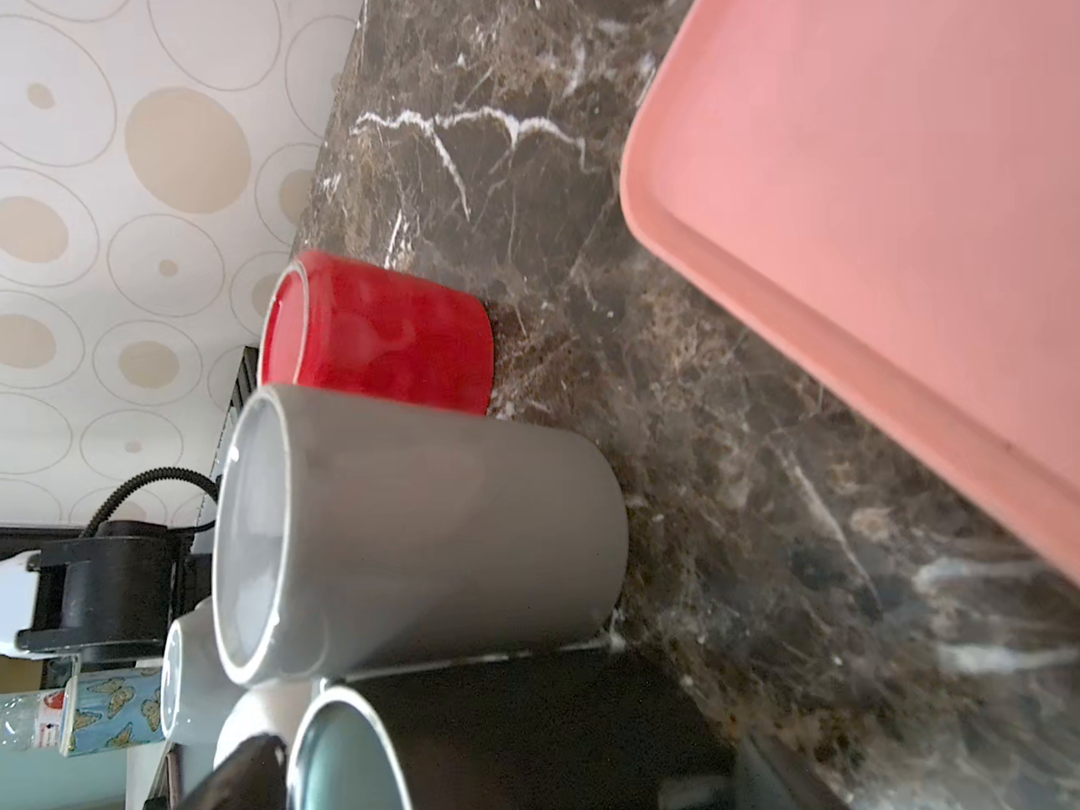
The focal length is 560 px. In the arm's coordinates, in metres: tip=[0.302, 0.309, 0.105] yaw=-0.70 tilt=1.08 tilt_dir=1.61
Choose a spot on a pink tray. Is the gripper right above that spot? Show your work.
Pink tray: at (969, 158)
Going straight down, the gripper lands at: (771, 697)
Gap right in the picture ≈ 0.063 m
Gap up in the picture ≈ 0.113 m
Picture right, in the arm's axes = (cos(yaw), sin(yaw)) = (cos(-0.70), sin(-0.70)) = (0.765, -0.644)
Picture up, in the arm's axes = (-sin(yaw), cos(yaw)) = (0.644, 0.765)
Move = gap right × picture right + gap up × picture up = 0.063 × (0.765, -0.644) + 0.113 × (0.644, 0.765) = (0.121, 0.046) m
New position = tip + move = (0.302, 0.309) + (0.121, 0.046) = (0.423, 0.355) m
Distance to move = √(0.121² + 0.046²) = 0.129 m
Lined up (within 0.02 m)? 0.129 ≥ 0.02, so no
